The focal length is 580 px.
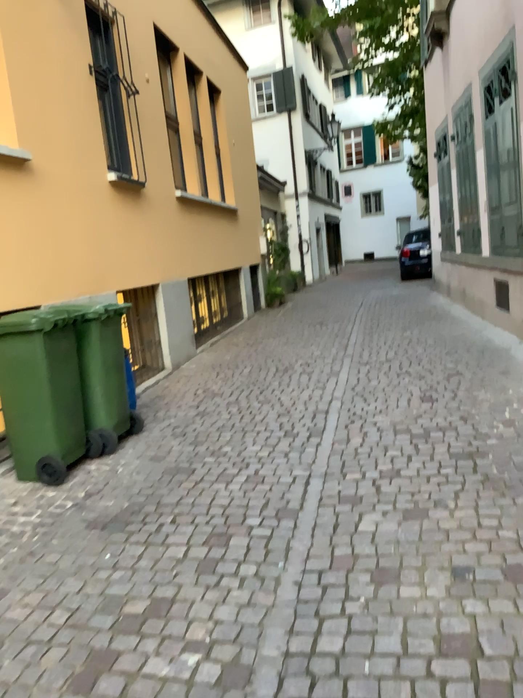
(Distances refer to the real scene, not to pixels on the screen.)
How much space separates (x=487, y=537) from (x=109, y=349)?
2.71 meters

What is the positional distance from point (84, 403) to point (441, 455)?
90.1 inches

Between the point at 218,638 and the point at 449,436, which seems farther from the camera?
the point at 449,436

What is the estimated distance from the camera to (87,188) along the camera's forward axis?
4957mm

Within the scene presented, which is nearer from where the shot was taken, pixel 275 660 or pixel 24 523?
pixel 275 660

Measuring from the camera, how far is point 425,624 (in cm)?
198

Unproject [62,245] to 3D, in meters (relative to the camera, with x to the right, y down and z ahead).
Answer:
(-1.55, -0.75, 4.55)

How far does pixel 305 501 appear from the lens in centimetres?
306

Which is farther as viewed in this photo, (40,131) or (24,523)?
(40,131)

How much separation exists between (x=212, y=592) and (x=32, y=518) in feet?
4.14

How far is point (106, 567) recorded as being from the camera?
101 inches

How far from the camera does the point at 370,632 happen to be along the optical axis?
198 cm

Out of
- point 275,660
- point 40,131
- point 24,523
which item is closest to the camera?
point 275,660

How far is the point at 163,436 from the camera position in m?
4.33

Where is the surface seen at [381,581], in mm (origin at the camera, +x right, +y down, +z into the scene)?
(471, 931, 2264)

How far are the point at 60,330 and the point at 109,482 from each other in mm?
980

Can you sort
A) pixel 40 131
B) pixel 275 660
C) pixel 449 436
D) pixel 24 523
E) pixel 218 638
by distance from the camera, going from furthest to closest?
pixel 40 131 > pixel 449 436 > pixel 24 523 > pixel 218 638 > pixel 275 660

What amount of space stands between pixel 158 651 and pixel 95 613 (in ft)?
1.21

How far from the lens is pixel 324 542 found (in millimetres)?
2629

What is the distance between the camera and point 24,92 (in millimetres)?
4309

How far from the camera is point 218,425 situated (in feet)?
14.8

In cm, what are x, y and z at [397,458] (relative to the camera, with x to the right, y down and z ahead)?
(82, 70, 349)

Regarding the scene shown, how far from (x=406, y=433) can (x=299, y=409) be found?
108cm
